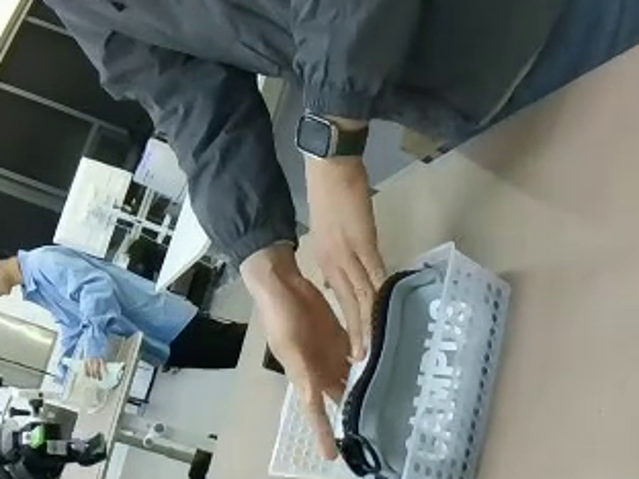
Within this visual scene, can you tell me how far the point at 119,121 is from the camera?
572.7 cm

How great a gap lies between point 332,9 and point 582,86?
26.6cm

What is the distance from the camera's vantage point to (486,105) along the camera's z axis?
2.560 ft

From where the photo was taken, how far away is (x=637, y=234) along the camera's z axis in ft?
1.83

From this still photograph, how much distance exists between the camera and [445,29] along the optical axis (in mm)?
719

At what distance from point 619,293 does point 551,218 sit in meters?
0.15

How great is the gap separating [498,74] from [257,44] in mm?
248

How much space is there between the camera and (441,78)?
75.9 cm

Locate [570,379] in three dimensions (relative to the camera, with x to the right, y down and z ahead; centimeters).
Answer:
(20.7, 11.0, 58.4)

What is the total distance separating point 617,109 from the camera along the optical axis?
0.63 m

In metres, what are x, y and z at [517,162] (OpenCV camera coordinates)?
(0.210, -0.085, 0.779)

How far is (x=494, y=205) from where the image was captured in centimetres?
80.5

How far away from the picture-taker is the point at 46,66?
561.1 centimetres

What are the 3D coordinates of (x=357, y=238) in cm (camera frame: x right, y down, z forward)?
(3.3, -0.2, 64.1)

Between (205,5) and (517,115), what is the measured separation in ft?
1.16

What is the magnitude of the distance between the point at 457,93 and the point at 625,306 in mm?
316

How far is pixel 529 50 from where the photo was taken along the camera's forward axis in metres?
0.73
